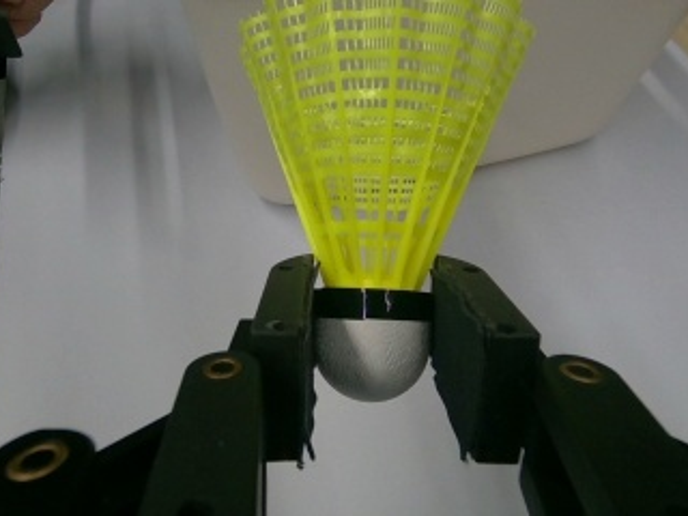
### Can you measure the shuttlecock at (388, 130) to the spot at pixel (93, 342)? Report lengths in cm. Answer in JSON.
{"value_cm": 24.0}

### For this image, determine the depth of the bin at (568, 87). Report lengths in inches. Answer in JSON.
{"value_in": 9.8}

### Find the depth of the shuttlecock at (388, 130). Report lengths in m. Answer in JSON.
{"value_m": 0.075}

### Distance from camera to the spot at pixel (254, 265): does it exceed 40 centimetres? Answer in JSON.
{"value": false}

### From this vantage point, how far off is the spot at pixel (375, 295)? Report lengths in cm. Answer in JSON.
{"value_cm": 8.0}

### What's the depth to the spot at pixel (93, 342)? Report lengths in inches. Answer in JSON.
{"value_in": 9.9}

